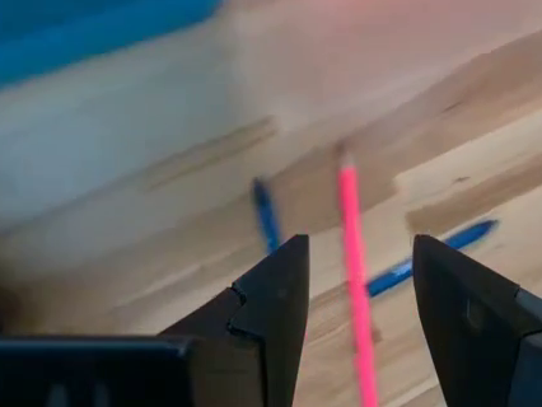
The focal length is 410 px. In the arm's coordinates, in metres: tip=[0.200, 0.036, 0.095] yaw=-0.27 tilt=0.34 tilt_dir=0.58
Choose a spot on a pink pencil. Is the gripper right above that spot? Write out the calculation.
Pink pencil: pixel (349, 195)
Going straight down, the gripper lands at: (302, 201)
Error right in the picture ≈ 0.026 m
Error up in the picture ≈ 0.003 m
Picture right, in the arm's axes = (cos(yaw), sin(yaw)) = (cos(-0.27), sin(-0.27)) = (0.964, -0.267)
Picture up, in the arm's axes = (-sin(yaw), cos(yaw)) = (0.267, 0.964)
Move = error right × picture right + error up × picture up = 0.026 × (0.964, -0.267) + 0.003 × (0.267, 0.964) = (0.026, -0.004) m
New position = tip + move = (0.200, 0.036) + (0.026, -0.004) = (0.226, 0.032) m
Distance to move = √(0.026² + (-0.004)²) = 0.026 m
Lined up (within 0.02 m)? 0.026 ≥ 0.02, so no
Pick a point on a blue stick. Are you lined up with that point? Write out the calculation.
Blue stick: pixel (397, 275)
Going straight down, the gripper lands at: (302, 201)
Error right in the picture ≈ 0.055 m
Error up in the picture ≈ -0.045 m
Picture right, in the arm's axes = (cos(yaw), sin(yaw)) = (cos(-0.27), sin(-0.27)) = (0.964, -0.267)
Picture up, in the arm's axes = (-sin(yaw), cos(yaw)) = (0.267, 0.964)
Move = error right × picture right + error up × picture up = 0.055 × (0.964, -0.267) + (-0.045) × (0.267, 0.964) = (0.041, -0.058) m
New position = tip + move = (0.200, 0.036) + (0.041, -0.058) = (0.241, -0.022) m
Distance to move = √(0.041² + (-0.058)²) = 0.071 m
Lined up (within 0.02 m)? 0.071 ≥ 0.02, so no
